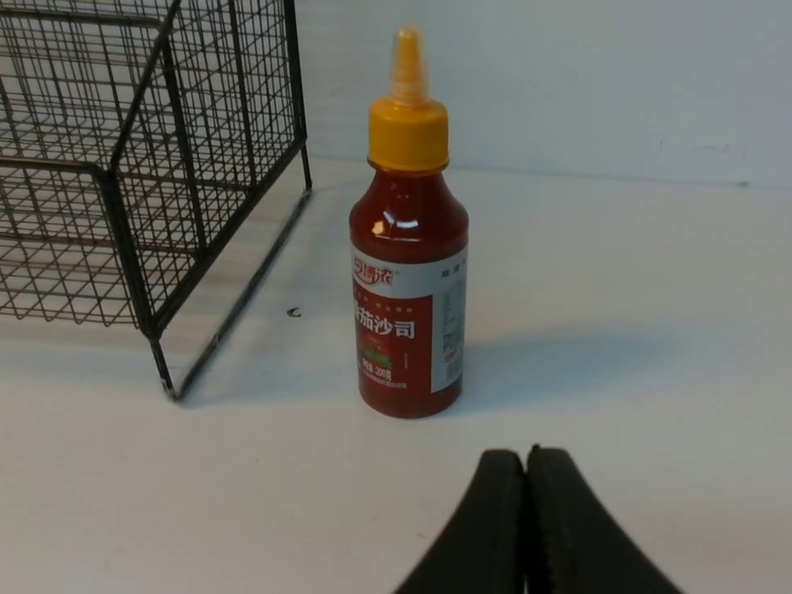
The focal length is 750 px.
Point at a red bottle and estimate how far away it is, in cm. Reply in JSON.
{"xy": [408, 271], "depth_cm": 30.2}
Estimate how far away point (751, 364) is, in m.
0.402
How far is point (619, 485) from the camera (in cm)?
32.7
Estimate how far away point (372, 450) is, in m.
0.339
